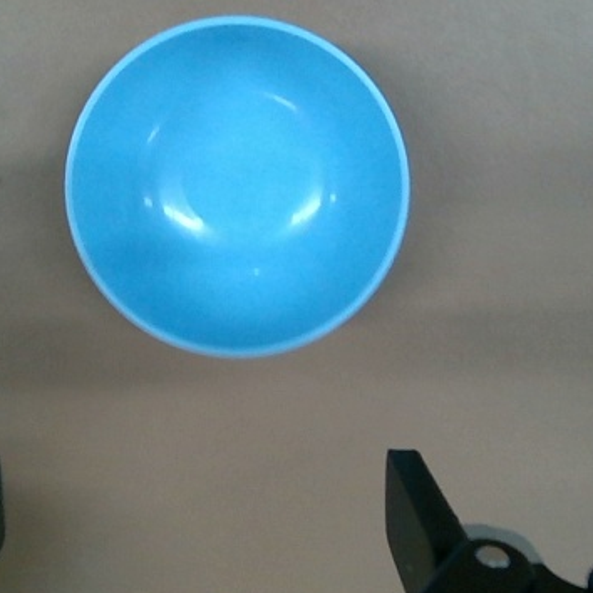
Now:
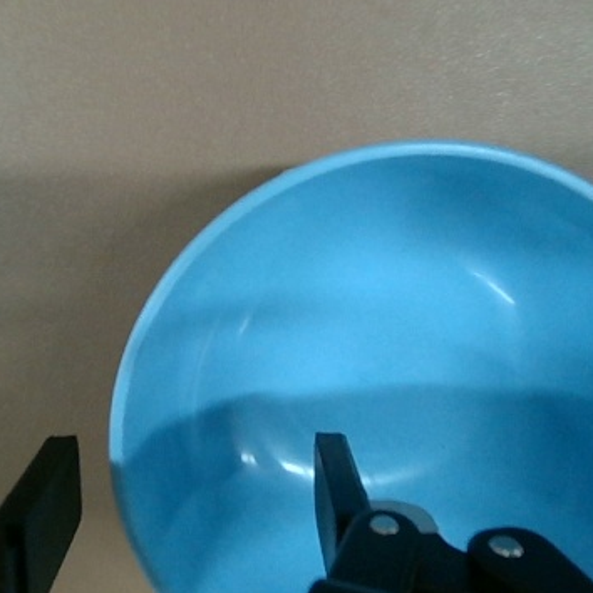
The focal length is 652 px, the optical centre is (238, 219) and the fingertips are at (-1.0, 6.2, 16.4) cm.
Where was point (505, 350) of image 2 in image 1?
[298, 147]
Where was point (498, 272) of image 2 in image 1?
[290, 97]
